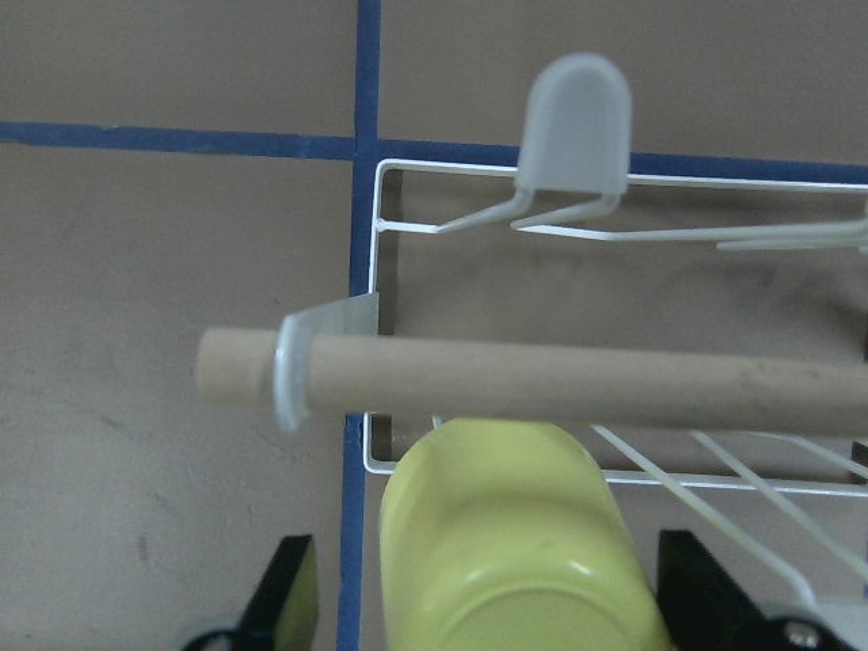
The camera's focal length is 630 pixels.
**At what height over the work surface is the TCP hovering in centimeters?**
roughly 11.8 cm

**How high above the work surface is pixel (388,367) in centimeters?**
roughly 17.3 cm

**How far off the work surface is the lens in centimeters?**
roughly 27.4 cm

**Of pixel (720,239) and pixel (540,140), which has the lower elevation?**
pixel (720,239)

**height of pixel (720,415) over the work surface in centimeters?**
roughly 17.2 cm

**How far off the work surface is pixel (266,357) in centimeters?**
roughly 17.3 cm

